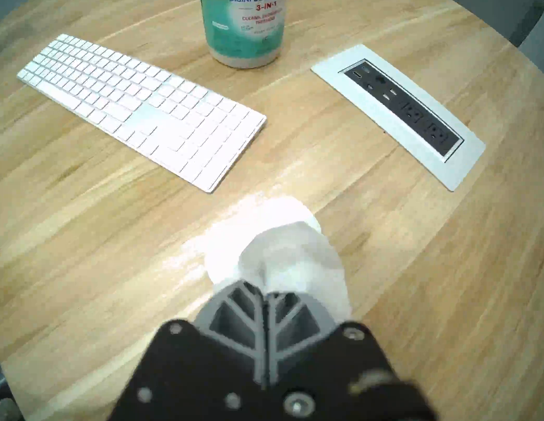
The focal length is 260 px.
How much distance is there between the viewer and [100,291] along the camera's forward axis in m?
0.210

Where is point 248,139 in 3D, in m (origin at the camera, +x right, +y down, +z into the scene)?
(-0.026, -0.078, 0.276)

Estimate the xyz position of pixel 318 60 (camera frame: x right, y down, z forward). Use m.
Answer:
(0.068, -0.219, 0.353)

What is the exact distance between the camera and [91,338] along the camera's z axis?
19.4cm

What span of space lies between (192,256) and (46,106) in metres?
0.306

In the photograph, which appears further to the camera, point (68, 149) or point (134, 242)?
point (68, 149)

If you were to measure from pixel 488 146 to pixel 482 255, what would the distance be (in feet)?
0.558

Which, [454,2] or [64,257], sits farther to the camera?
[454,2]

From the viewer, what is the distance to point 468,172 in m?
0.296

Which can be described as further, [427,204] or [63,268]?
[427,204]

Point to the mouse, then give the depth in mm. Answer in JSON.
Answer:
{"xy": [222, 263], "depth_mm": 226}

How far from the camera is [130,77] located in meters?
0.304

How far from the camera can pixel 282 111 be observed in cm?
30.7

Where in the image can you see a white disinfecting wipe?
[294,266]

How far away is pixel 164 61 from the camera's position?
0.330 meters

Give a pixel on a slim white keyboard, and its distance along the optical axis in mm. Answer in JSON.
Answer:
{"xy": [141, 110], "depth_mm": 284}

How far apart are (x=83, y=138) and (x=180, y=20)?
0.263 m

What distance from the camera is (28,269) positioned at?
0.683ft

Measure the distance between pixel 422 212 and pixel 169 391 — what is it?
29.0cm

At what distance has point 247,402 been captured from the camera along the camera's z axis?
0.047 metres
